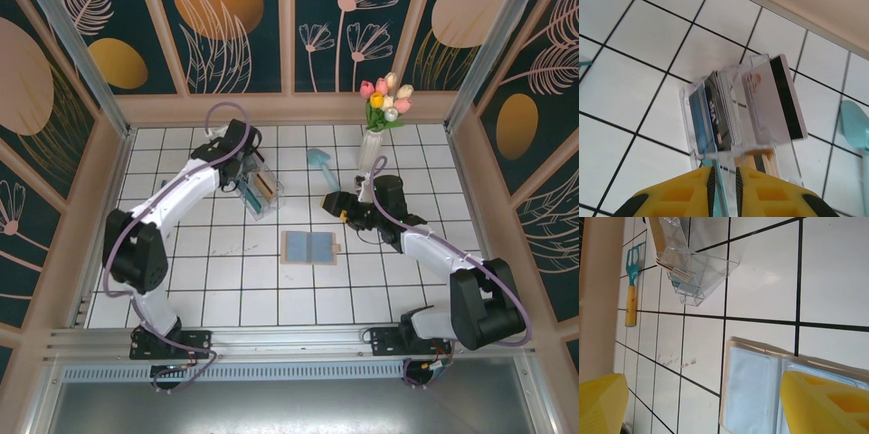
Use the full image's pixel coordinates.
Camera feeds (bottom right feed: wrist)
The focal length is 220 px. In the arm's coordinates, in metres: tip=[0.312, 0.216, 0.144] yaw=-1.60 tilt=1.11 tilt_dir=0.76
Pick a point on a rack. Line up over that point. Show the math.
Rack: pixel (682, 250)
Spot straight below the gripper: (844, 367)
Offset right in the picture ~ -0.134 m
Offset up in the picture ~ 0.134 m
Picture right, in the arm's axes = (cos(yaw), sin(yaw)) = (cos(-1.60), sin(-1.60)) = (-0.029, -1.000)
Picture up, in the arm's axes = (-sin(yaw), cos(yaw)) = (1.000, -0.029)
Move = offset right * picture right + offset up * picture up = -0.134 * (-0.029, -1.000) + 0.134 * (1.000, -0.029) = (0.138, 0.130) m
Target = tip + move = (0.312, 0.216) + (0.138, 0.130) = (0.450, 0.346) m
Length of the move = sqrt(0.138**2 + 0.130**2) = 0.190 m
Lined up to begin with (within 0.02 m)? 0.190 >= 0.02, so no
